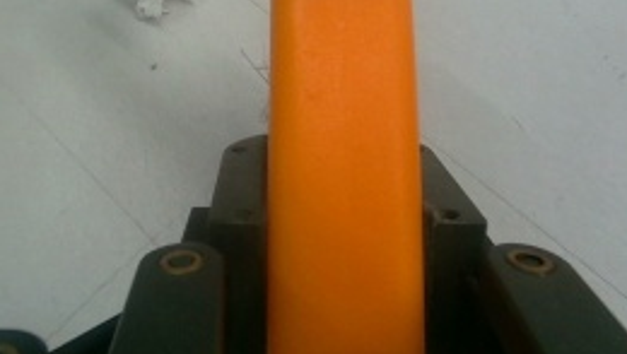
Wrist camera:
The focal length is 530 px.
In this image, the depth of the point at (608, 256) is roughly 7 in.
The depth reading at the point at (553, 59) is 8 in.
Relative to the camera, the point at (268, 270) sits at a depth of 3 in.
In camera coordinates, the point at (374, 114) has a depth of 3 in.
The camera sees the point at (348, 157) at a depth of 3 in.
